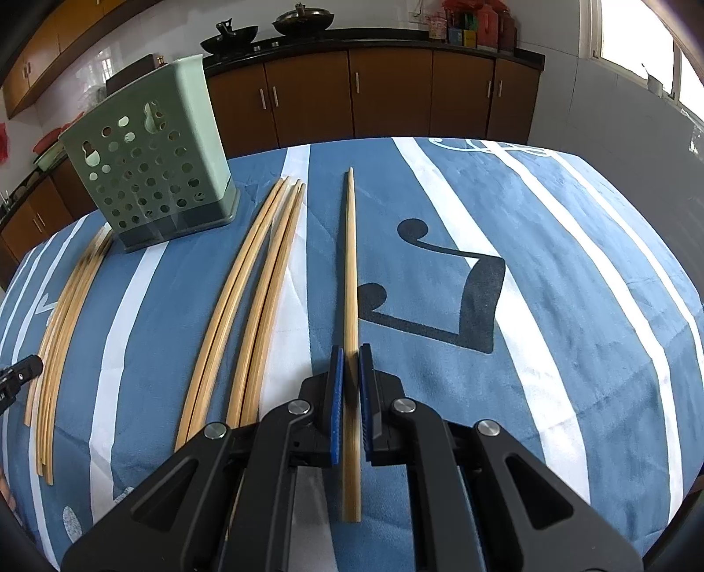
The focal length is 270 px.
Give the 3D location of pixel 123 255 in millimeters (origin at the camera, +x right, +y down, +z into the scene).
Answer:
(-236, -31, 206)

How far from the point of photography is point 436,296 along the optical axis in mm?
156

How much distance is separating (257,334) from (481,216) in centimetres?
19.3

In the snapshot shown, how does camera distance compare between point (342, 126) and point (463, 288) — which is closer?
point (463, 288)

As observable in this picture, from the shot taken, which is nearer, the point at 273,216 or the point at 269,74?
the point at 273,216

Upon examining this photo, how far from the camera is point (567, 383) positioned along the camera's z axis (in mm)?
111

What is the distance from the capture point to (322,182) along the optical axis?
247 mm

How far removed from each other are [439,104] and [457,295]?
1460 mm

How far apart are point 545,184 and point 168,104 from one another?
14.90 inches

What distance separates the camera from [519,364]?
0.406 feet

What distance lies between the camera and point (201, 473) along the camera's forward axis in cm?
4.5

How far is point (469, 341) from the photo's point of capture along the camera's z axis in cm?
13.6

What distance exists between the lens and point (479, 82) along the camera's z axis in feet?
3.441

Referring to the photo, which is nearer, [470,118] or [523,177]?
[523,177]

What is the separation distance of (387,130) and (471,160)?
1195 mm

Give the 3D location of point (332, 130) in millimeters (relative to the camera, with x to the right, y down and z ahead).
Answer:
(-96, -791, 1219)

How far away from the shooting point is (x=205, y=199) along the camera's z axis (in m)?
0.194
